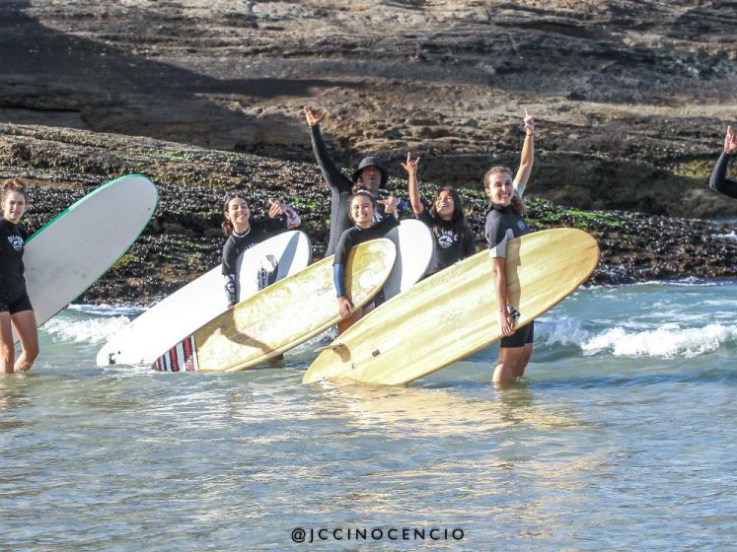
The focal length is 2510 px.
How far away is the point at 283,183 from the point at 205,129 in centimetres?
2175

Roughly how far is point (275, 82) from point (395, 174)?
1319 cm

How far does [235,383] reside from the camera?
17926 millimetres

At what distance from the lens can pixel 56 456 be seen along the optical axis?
13069 mm

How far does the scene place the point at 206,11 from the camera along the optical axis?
229 ft

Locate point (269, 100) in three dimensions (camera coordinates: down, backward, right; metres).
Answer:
(-4.30, -61.35, -2.41)

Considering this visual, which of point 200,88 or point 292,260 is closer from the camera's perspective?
point 292,260

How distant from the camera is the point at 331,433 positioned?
14.0m

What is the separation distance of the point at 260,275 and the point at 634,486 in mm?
8655

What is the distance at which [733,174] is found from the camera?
54814 mm

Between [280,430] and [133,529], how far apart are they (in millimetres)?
3898

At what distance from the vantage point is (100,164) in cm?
3698

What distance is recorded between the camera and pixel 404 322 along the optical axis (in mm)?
17124

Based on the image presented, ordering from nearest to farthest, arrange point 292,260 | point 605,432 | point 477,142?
1. point 605,432
2. point 292,260
3. point 477,142

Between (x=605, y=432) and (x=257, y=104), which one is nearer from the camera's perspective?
(x=605, y=432)

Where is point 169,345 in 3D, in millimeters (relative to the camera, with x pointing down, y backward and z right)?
(545, -19693, -1562)

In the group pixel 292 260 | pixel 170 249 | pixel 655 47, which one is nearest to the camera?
pixel 292 260

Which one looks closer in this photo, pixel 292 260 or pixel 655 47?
pixel 292 260

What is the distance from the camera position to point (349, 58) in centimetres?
6606

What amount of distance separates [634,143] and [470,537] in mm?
47396

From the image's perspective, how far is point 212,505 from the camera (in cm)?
1111

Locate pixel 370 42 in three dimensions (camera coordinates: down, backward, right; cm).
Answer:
(-624, -6719, 5)

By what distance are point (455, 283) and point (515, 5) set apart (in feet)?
188
